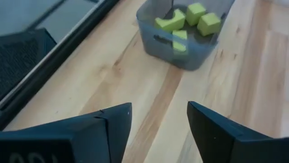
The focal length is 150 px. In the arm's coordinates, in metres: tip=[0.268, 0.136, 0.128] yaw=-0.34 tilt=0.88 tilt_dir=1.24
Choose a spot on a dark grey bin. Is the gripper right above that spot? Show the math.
Dark grey bin: pixel (158, 38)
Spot straight below the gripper: (153, 139)
Error right in the picture: about 0.009 m
Error up in the picture: about 0.143 m
Picture right, in the arm's axes = (cos(yaw), sin(yaw)) = (cos(-0.34), sin(-0.34)) = (0.943, -0.333)
Picture up, in the arm's axes = (-sin(yaw), cos(yaw)) = (0.333, 0.943)
Move = error right * picture right + error up * picture up = 0.009 * (0.943, -0.333) + 0.143 * (0.333, 0.943) = (0.056, 0.132) m
Goal = tip + move = (0.268, 0.136) + (0.056, 0.132) = (0.324, 0.268) m
Length of the move = sqrt(0.056^2 + 0.132^2) = 0.143 m
Lined up (within 0.02 m)? 0.143 >= 0.02, so no
